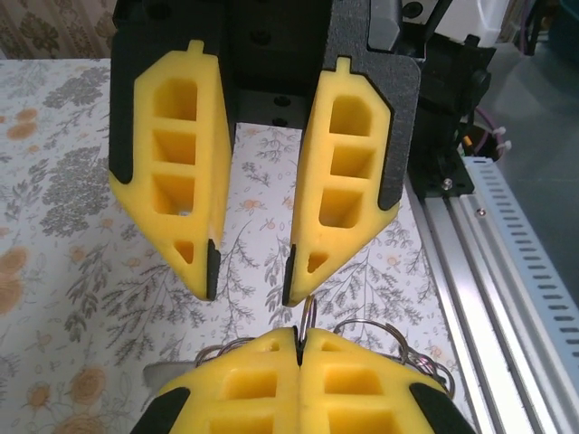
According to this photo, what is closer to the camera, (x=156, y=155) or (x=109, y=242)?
(x=156, y=155)

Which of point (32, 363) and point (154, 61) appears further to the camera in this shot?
point (32, 363)

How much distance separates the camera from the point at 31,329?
321 millimetres

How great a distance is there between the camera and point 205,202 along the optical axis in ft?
0.30

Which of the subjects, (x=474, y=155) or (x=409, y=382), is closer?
(x=409, y=382)

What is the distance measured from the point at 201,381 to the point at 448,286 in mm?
341

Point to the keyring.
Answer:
(309,311)

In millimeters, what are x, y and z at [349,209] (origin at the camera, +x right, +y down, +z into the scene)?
(16, -2, 100)

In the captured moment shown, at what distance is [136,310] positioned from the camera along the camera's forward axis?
13.11 inches

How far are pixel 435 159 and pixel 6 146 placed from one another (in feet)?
1.90

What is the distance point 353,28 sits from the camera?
91 millimetres

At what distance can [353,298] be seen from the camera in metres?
0.34

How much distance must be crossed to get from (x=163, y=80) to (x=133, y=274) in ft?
1.02

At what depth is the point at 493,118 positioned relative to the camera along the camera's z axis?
1.723 feet

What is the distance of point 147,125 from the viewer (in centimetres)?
8.8

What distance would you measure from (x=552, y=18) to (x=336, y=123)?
79.6 centimetres

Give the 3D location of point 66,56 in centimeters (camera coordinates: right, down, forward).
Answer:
(-45.3, -32.3, 69.8)

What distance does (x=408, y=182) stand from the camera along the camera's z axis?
0.44 m
